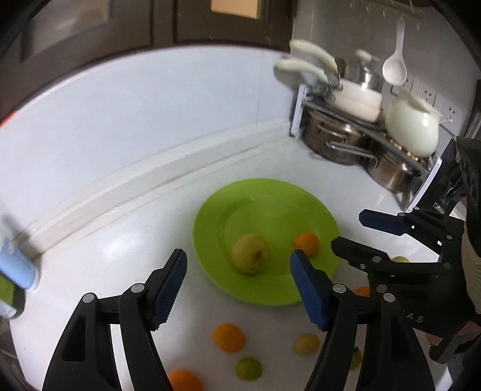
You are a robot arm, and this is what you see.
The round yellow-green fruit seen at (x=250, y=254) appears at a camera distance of 197 mm.
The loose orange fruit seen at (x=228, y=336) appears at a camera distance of 152 mm.
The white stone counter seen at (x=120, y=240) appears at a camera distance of 248 mm.
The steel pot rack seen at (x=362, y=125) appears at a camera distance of 330 mm.
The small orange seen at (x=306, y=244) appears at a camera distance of 229 mm.
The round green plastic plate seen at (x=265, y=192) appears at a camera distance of 320 mm.
